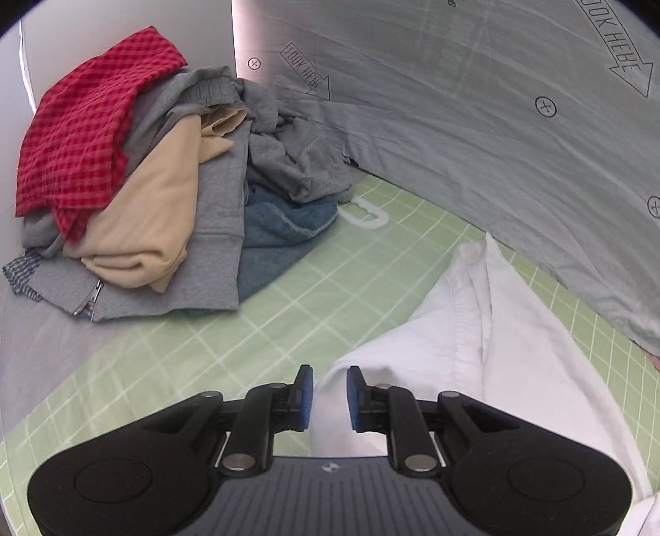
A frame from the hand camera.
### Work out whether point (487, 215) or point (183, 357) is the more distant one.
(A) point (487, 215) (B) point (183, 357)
(A) point (487, 215)

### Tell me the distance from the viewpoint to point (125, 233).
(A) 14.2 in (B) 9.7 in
(B) 9.7 in

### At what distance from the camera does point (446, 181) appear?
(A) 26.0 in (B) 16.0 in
(B) 16.0 in

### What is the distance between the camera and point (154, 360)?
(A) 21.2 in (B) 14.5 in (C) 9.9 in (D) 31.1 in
(C) 9.9 in

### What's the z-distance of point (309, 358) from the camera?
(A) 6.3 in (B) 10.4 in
(B) 10.4 in

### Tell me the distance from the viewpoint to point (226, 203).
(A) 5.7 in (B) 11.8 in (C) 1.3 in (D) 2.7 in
(B) 11.8 in

